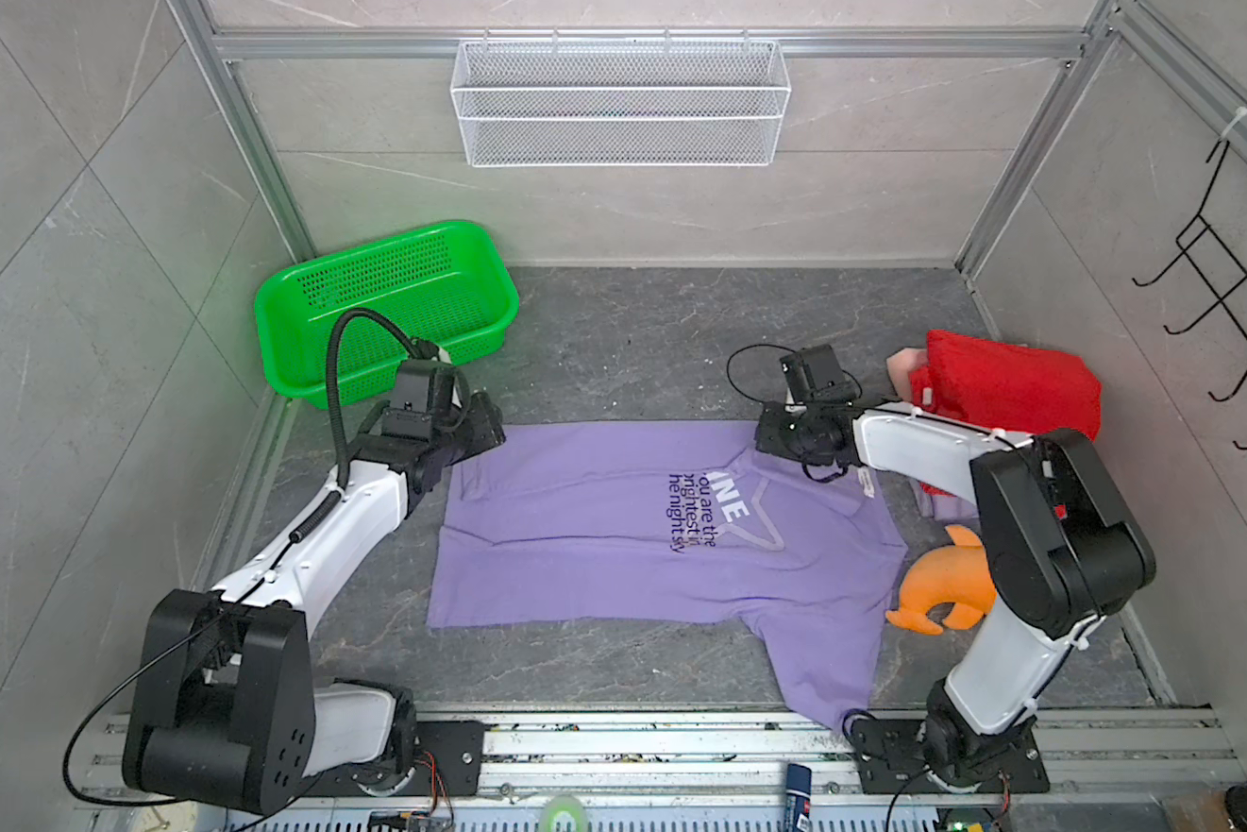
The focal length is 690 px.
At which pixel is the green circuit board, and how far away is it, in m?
(963, 830), 0.722 m
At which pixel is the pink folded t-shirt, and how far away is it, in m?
(901, 364), 1.073 m
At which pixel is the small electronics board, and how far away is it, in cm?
(383, 828), 73.6 cm
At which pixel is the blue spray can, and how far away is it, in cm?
(799, 779), 73.1 cm
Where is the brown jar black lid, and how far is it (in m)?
(1238, 811), 0.638 m
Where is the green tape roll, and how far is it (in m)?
(561, 803), 0.730 m
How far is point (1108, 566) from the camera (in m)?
0.492
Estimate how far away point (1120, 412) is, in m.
0.916
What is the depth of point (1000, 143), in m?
1.077
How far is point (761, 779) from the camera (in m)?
0.742
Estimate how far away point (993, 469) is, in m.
0.506
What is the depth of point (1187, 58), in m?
0.779
